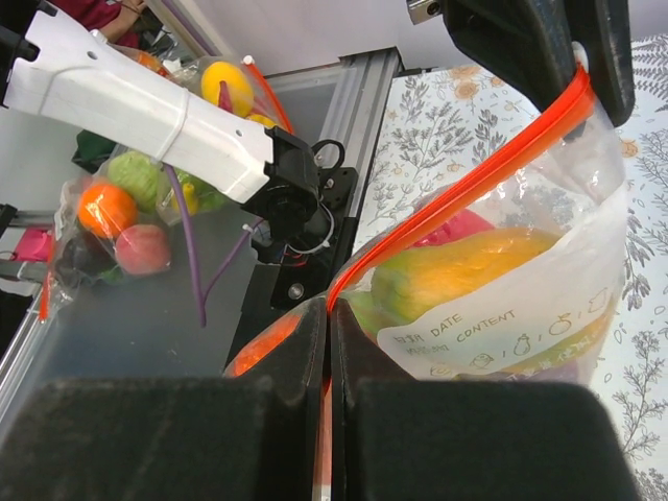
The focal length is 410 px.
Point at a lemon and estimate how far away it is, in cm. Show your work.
Position in the image: (221, 72)
Opposite edges: (203, 74), (253, 99)
Apparent span = sqrt((253 - 203)^2 + (99 - 74)^2) = 56 px
Physical span: about 7.4 cm
Depth = focal length * physical span / apparent span = 410 * 7.4 / 56 = 54.2 cm
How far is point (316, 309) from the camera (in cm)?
12.8
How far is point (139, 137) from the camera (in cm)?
32.0
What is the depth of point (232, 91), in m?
0.535
